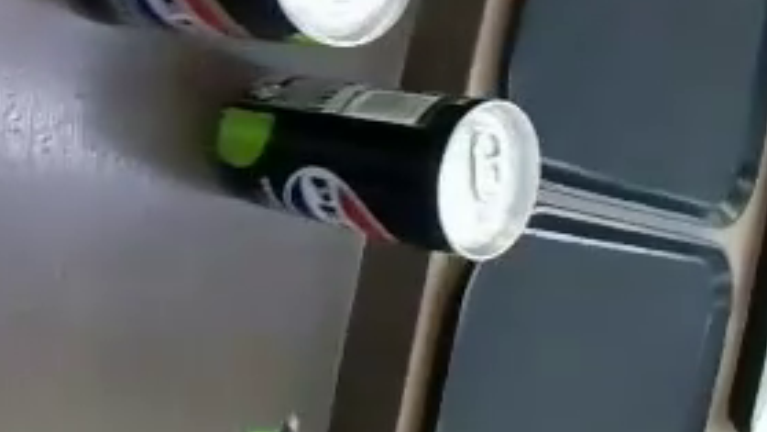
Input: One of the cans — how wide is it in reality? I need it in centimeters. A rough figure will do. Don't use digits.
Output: Five centimetres.
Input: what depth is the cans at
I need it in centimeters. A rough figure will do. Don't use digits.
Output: Thirty-one centimetres.
